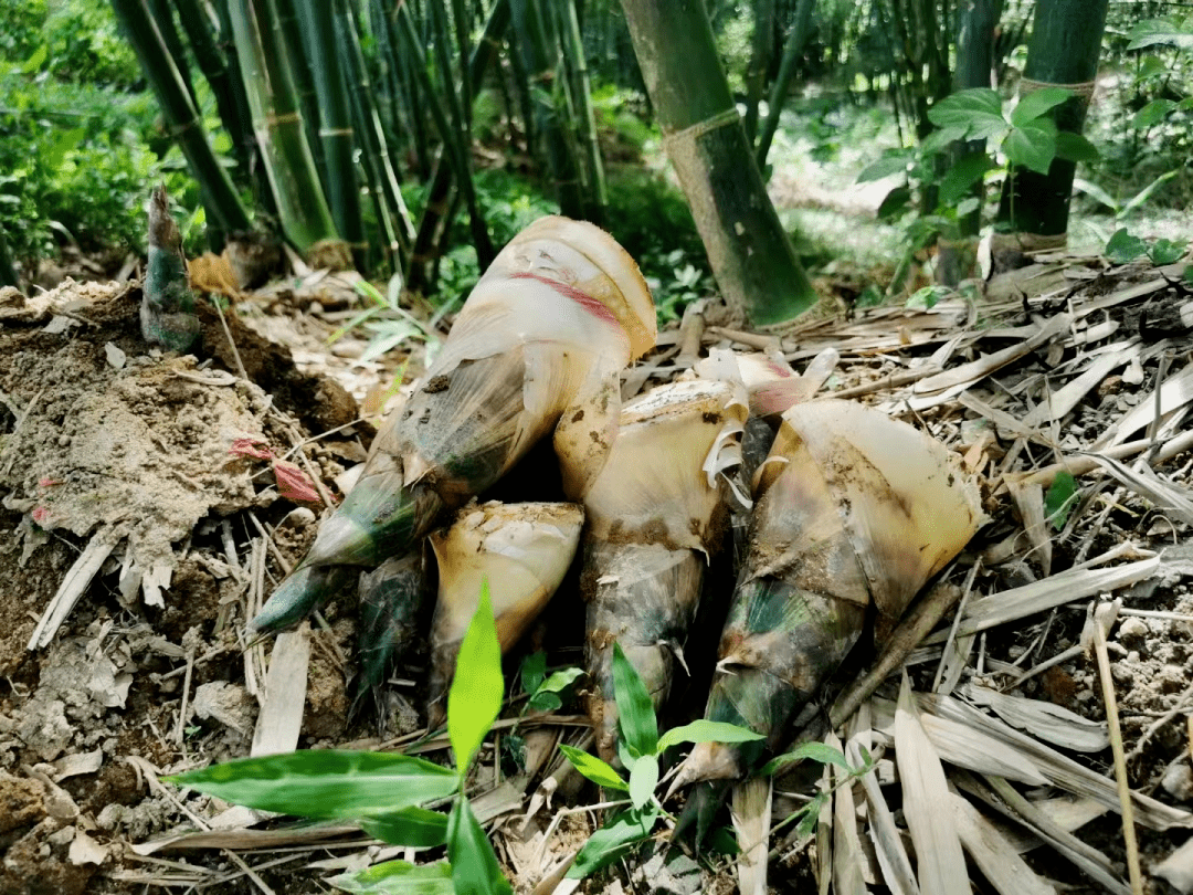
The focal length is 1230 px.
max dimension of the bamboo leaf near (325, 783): 164 mm
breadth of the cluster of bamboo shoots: 404 mm
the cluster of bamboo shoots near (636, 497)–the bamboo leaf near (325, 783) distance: 285 mm
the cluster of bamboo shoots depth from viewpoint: 850 mm
